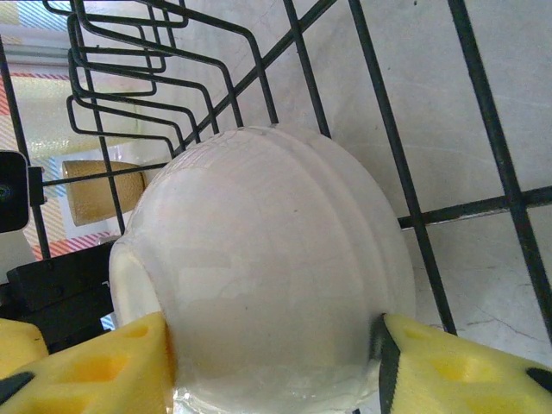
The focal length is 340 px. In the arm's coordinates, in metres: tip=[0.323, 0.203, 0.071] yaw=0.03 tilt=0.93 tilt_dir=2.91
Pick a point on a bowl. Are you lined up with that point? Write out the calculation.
Bowl: pixel (267, 259)
Going straight down, the gripper lands at: (277, 336)
Gap right in the image ≈ -0.001 m
Gap up in the image ≈ 0.022 m
Image right, in the arm's axes = (cos(yaw), sin(yaw)) = (cos(0.03), sin(0.03)) = (1.000, 0.030)
Image up, in the arm's axes = (-sin(yaw), cos(yaw)) = (-0.030, 1.000)
Move = gap right × image right + gap up × image up = -0.001 × (1.000, 0.030) + 0.022 × (-0.030, 1.000) = (-0.002, 0.022) m
Target = tip + move = (0.323, 0.203) + (-0.002, 0.022) = (0.321, 0.225) m
Length of the move = √((-0.002)² + 0.022²) = 0.022 m
Lined up (within 0.02 m)? 0.022 ≥ 0.02, so no
